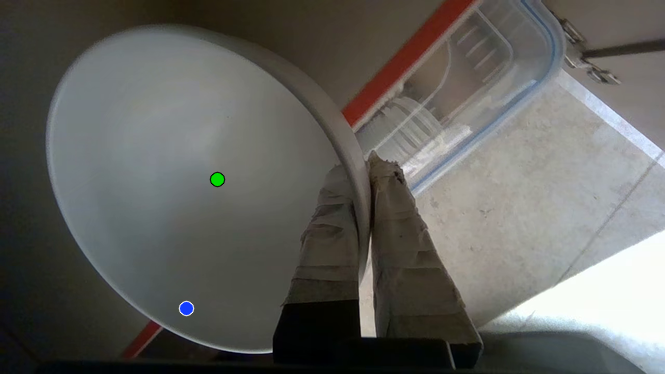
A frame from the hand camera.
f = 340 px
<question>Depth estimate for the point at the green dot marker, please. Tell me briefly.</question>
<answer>Roughly 181 mm from the viewpoint.</answer>
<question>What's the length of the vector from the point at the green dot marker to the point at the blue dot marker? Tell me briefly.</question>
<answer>Somewhere around 68 mm.</answer>
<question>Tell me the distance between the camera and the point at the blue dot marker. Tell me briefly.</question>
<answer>Depth: 168 mm.</answer>
